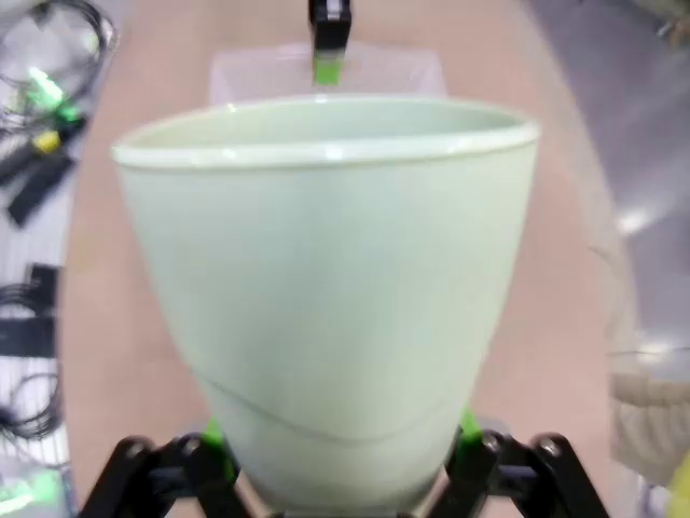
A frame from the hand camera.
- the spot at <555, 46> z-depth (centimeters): 168.1
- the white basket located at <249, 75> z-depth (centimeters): 33.3
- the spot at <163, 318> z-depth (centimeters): 34.1
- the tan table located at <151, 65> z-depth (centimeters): 41.2
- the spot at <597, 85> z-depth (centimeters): 164.9
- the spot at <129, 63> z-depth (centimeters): 41.1
